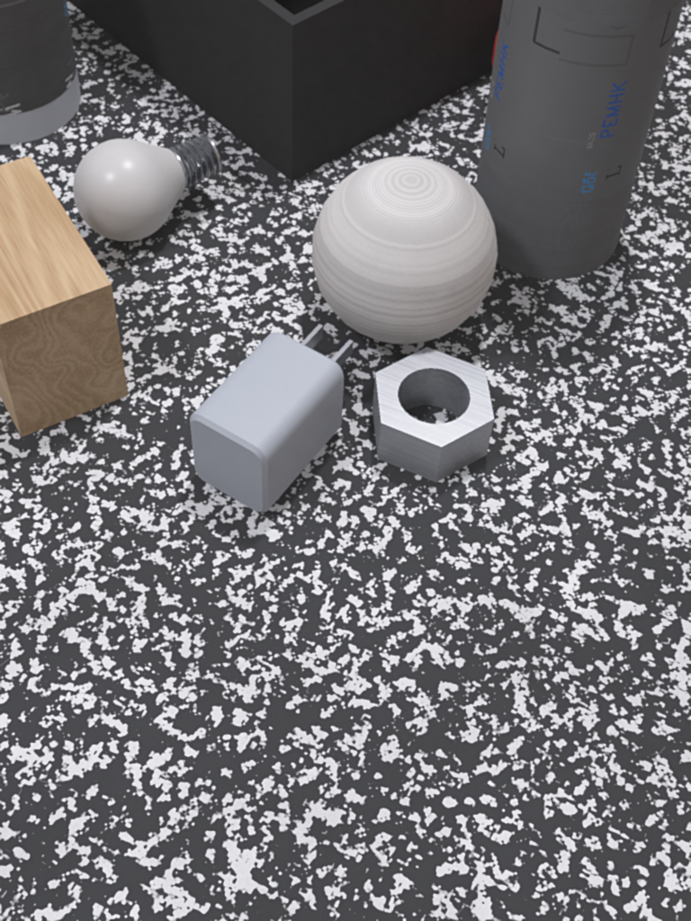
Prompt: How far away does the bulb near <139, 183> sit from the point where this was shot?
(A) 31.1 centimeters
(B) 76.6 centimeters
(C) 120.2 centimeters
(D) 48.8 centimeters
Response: (D)

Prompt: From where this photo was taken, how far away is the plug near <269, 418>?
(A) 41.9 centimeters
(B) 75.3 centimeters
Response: (A)

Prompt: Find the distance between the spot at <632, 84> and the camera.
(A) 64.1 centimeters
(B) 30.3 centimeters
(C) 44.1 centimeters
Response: (C)

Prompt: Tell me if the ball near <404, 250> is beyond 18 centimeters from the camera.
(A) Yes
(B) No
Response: (A)

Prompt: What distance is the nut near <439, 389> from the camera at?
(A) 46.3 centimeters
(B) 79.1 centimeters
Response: (A)

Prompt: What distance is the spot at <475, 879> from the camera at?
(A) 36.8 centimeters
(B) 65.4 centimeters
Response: (A)

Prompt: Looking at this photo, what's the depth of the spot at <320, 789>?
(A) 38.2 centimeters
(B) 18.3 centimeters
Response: (A)

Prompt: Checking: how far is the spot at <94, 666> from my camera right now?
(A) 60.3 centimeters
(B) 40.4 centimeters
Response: (B)

